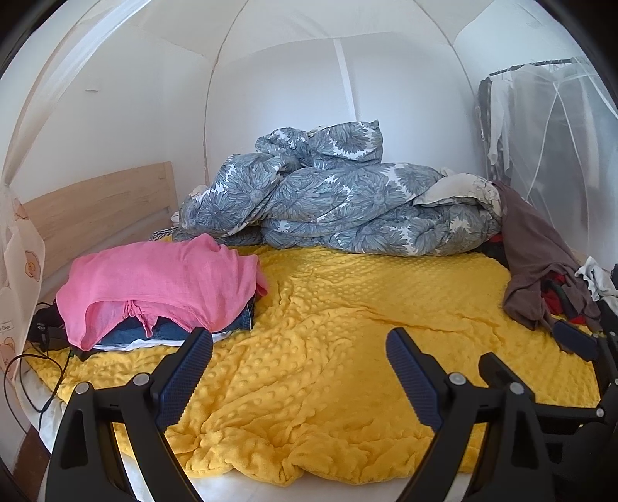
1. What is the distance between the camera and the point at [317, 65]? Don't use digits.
nine hundred eighty-three millimetres
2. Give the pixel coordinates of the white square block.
can't see any white square block
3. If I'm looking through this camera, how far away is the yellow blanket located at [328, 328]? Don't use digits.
four hundred nine millimetres
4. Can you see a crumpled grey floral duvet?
yep
